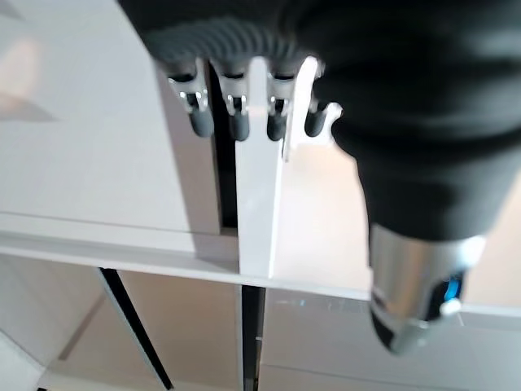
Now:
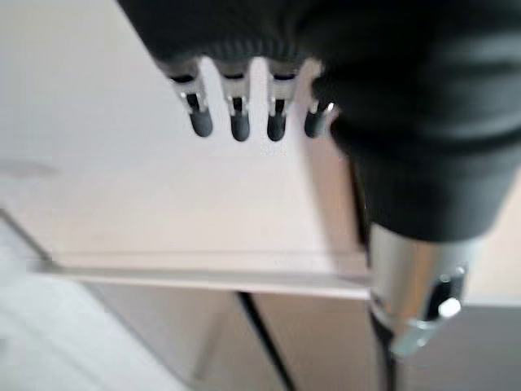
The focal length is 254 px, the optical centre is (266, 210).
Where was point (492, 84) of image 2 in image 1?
on the gripper
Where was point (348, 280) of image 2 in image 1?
[208, 263]
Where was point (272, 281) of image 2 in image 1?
[129, 258]
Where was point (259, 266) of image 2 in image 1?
[118, 241]
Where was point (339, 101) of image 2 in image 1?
on the gripper
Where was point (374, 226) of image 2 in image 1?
on the gripper
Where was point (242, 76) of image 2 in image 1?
on the gripper
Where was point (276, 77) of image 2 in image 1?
on the gripper
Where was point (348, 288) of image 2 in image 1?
[206, 271]
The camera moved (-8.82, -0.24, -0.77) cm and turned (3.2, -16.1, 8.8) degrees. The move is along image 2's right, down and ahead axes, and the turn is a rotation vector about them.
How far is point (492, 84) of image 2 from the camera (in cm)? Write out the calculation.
Match in image 1: it moves with the camera, so can't triangulate
Depth ≈ 4.3 cm
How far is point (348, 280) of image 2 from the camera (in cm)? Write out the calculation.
Match in image 1: (208, 263)
Lens distortion: small
Without the rotation = (208, 263) rotated by (-3.2, 16.1, -8.8) degrees = (290, 280)
Parallax in x = 290 − 348 = -58 px
Pixels from centre = 290 − 266 = 24 px
Depth = (focal length × move right − pixels from centre × move ahead) ÷ parallax = (254 × (-8.82) − 24 × (-0.77)) ÷ (-58) = (-2240.28 − (-18.48)) ÷ (-58) = -2221.8 ÷ (-58) = 38.3 cm
